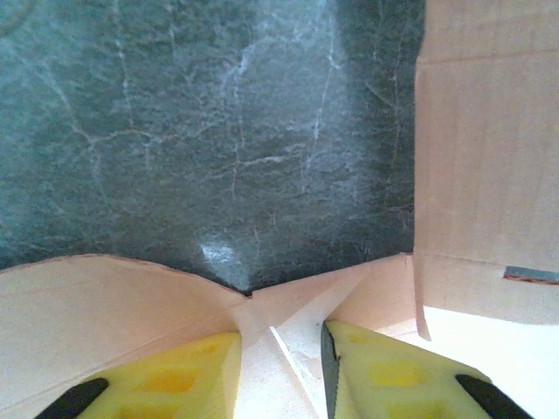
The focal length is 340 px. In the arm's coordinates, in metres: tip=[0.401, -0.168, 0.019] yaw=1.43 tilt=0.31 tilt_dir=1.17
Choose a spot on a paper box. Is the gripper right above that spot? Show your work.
Paper box: pixel (476, 158)
Going straight down, the gripper lands at: (277, 332)
Offset right in the image ≈ 0.046 m
Offset up in the image ≈ 0.047 m
Image right, in the arm's axes = (cos(yaw), sin(yaw)) = (cos(1.43), sin(1.43)) = (0.140, 0.990)
Image up, in the arm's axes = (-sin(yaw), cos(yaw)) = (-0.990, 0.140)
Move = offset right * image right + offset up * image up = 0.046 * (0.140, 0.990) + 0.047 * (-0.990, 0.140) = (-0.040, 0.052) m
Target = tip + move = (0.401, -0.168) + (-0.040, 0.052) = (0.361, -0.116) m
Length of the move = sqrt((-0.040)^2 + 0.052^2) = 0.066 m
Lined up (within 0.02 m)? 0.066 >= 0.02, so no
